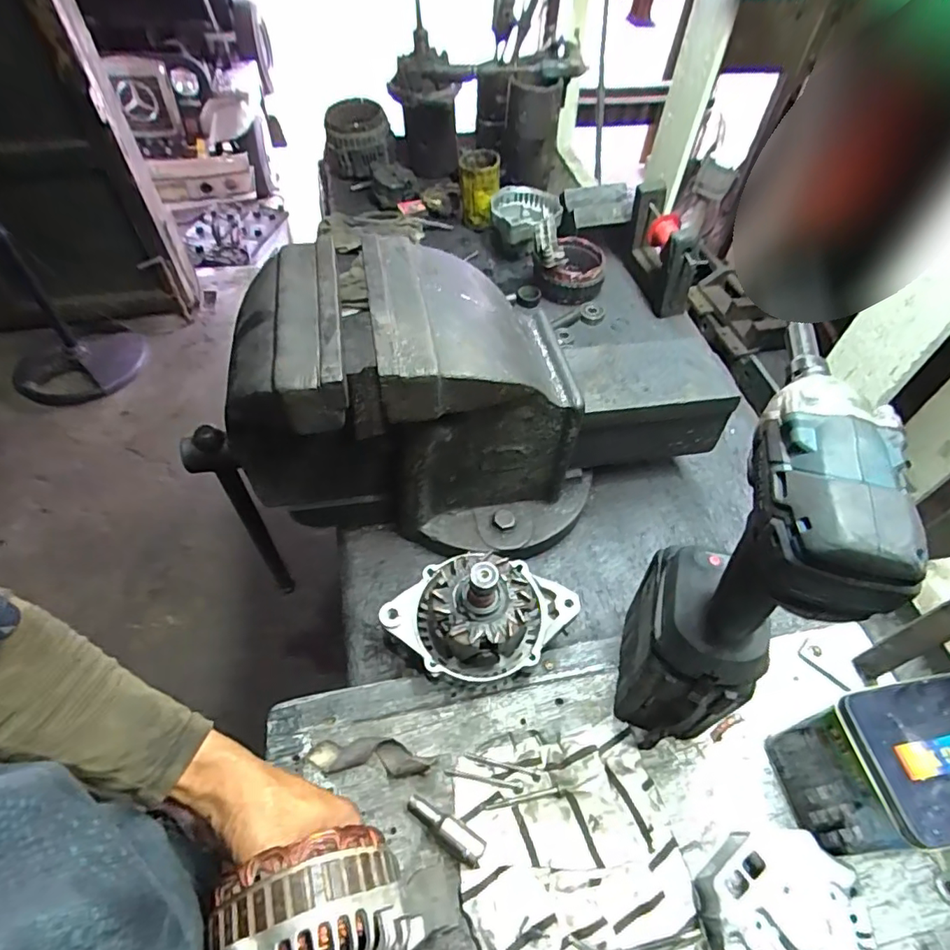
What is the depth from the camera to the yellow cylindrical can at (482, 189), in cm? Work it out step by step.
Edge pixels: (479, 148), (479, 229)
True span parallel to the image plane ~ 15.1 cm
Apparent span = 229 - 148 = 81 px
Focal length ~ 540 px
Depth = focal length * true span / apparent span = 540 * 15.1 / 81 = 100.7 cm
